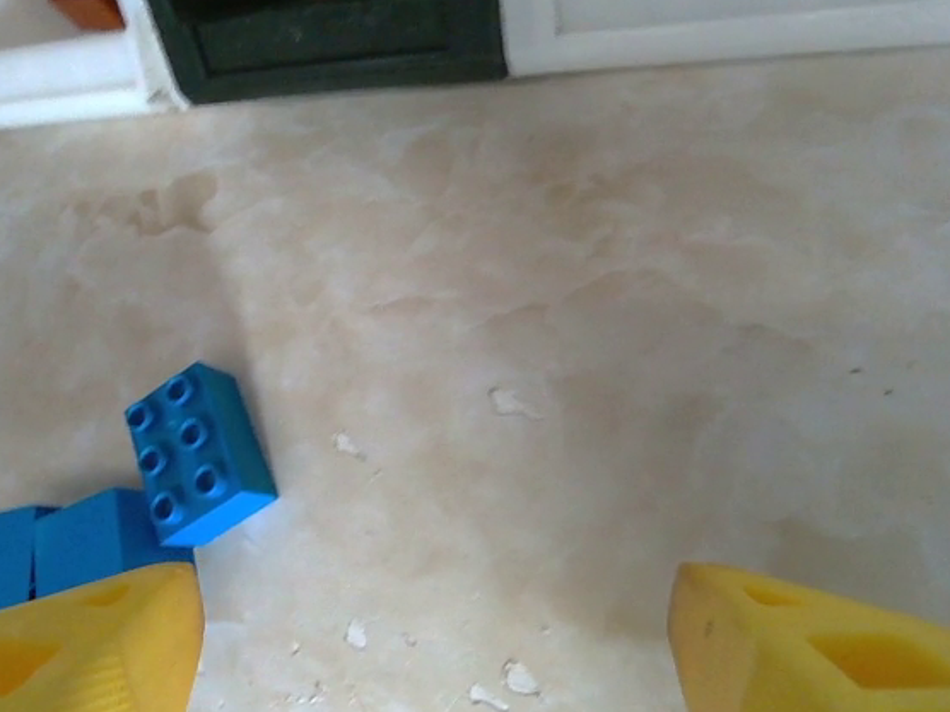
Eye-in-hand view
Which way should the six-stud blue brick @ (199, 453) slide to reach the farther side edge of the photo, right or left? right
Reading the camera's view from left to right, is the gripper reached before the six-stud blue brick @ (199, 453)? no
